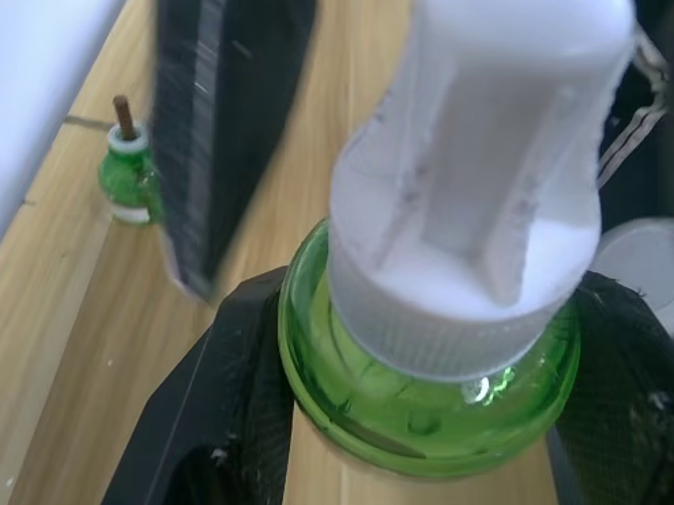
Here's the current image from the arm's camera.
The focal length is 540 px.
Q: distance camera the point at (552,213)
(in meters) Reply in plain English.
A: The point at (552,213) has a depth from the camera of 0.054 m.
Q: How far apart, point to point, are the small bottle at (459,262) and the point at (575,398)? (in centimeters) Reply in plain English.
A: A straight line from the small bottle at (459,262) to the point at (575,398) would be 3.1 cm long.
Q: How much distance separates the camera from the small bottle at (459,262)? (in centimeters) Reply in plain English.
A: The depth of the small bottle at (459,262) is 5.5 cm.
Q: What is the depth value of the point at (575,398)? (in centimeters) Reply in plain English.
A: The distance between the lens and the point at (575,398) is 7.1 cm.
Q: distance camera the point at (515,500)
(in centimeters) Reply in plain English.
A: The point at (515,500) lies at roughly 25.0 cm from the camera.
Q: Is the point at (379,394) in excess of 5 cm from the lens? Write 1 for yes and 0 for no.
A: 1
